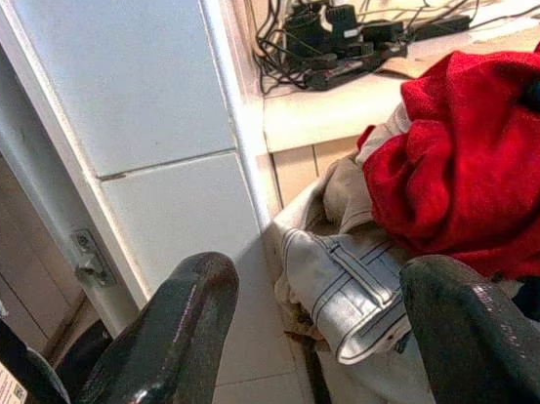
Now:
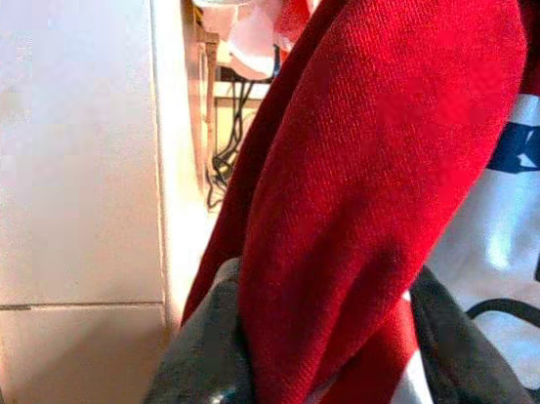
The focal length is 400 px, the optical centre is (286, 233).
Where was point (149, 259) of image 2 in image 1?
[215, 105]
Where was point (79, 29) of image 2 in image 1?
out of view
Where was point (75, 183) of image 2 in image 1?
[129, 38]
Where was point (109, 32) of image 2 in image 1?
out of view
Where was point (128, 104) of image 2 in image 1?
out of view
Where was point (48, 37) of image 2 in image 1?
out of view
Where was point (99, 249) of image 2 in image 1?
[167, 104]
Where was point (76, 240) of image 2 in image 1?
[145, 99]
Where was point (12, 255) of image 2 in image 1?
[96, 125]
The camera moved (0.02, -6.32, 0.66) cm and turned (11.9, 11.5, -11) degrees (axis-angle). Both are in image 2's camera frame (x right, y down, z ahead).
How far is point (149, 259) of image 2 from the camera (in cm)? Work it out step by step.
Match in image 1: (215, 105)
Lens distortion: small
Corrected for the turn = (215, 105) rotated by (-11.9, -11.5, 11) degrees = (152, 169)
Shift in y = 169 - 259 = -90 px
Pixels from centre = 169 - 233 = -64 px
Depth = (focal length * move down - pixels from centre * move ahead) / shift = (400 * (-6.32) - (-64) * 0.66) / (-90) = (-2528 - (-42.24)) / (-90) = -2485.76 / (-90) = 27.6 cm
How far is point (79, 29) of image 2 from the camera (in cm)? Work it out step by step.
Match in image 1: out of view, so can't triangulate
Depth: about 21.9 cm
